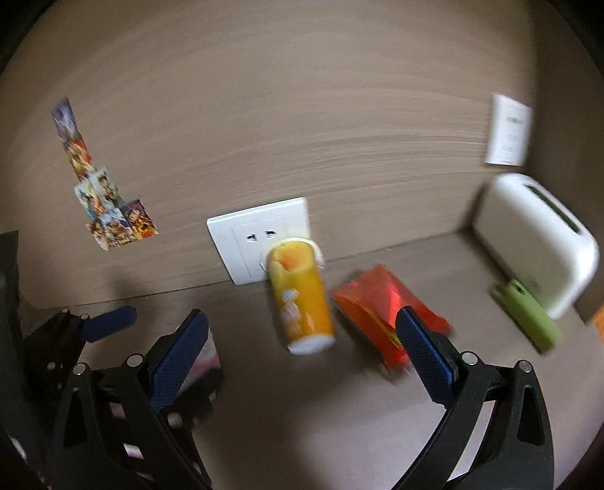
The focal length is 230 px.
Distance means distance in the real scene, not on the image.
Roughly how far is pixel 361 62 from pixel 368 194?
4.55 inches

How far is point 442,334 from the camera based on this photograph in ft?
0.271

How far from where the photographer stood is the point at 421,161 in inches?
7.15

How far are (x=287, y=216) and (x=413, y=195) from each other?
0.126 meters

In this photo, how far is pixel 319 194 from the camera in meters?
0.191

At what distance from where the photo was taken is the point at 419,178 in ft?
0.636

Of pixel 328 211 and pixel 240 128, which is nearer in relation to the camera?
pixel 240 128

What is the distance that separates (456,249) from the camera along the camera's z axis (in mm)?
213

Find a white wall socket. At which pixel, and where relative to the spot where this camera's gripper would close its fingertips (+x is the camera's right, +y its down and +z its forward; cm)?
[245, 234], offset (-4.8, -4.8, 6.3)

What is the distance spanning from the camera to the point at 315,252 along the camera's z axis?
198 millimetres

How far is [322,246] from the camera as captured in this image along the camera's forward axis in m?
0.230

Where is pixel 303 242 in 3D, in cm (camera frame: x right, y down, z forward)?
(0.2, -0.5, 19.5)

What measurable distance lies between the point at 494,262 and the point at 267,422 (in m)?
0.270

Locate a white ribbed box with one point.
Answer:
(535,241)

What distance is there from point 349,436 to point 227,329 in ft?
0.433

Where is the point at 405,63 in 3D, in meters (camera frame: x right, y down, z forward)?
(0.079, -0.139, 0.119)

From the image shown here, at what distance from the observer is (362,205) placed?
0.675ft

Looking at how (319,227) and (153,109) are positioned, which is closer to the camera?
(153,109)

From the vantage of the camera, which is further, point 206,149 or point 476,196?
point 476,196
